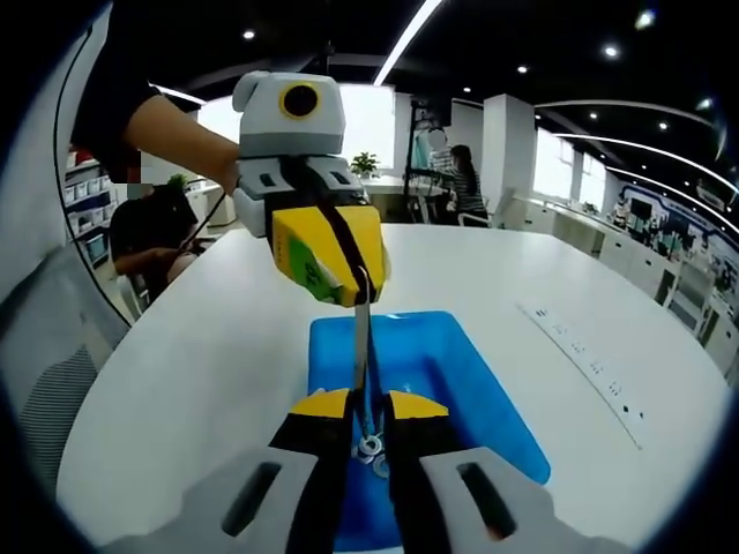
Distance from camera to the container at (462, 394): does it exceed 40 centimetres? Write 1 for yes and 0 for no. 0
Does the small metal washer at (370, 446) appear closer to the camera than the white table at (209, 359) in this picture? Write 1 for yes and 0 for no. 1
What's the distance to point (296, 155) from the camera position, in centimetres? About 14.7 centimetres.
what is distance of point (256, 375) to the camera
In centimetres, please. About 19.4 centimetres.
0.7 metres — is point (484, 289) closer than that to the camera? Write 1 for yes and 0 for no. 1
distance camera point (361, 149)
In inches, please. About 149.6 inches.
